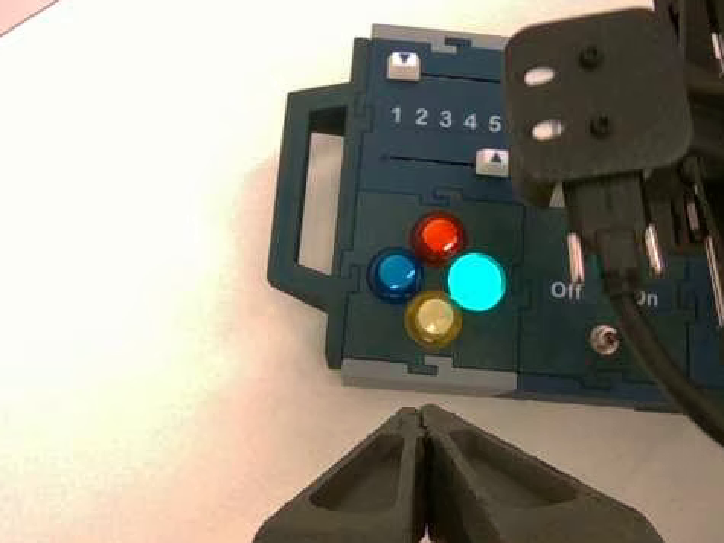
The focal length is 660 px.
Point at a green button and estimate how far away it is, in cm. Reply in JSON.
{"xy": [477, 281], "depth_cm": 37.9}
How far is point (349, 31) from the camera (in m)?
0.500
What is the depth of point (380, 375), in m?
0.373
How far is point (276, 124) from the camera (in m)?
0.485
